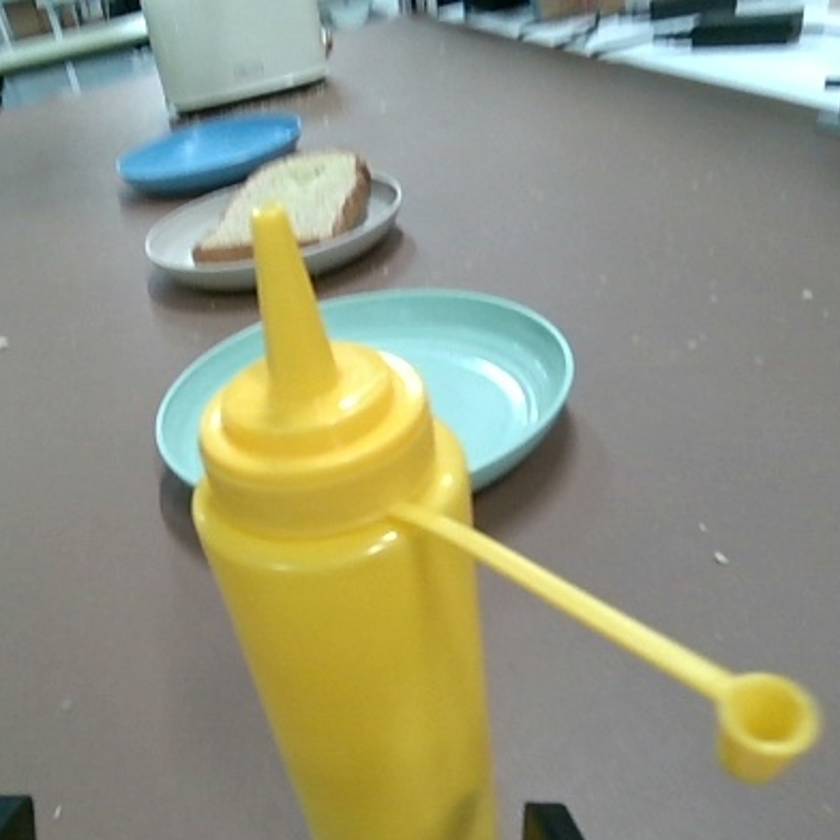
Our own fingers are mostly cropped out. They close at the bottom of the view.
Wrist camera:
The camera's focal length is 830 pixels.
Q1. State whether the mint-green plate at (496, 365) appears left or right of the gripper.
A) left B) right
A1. B) right

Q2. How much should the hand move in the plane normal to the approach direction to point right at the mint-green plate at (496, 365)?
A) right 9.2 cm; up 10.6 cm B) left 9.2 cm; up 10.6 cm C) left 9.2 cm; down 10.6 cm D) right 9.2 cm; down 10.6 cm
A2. A) right 9.2 cm; up 10.6 cm

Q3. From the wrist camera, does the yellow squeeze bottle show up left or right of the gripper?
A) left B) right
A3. B) right

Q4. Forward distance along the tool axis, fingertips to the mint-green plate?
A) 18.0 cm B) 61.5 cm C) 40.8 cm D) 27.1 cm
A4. D) 27.1 cm

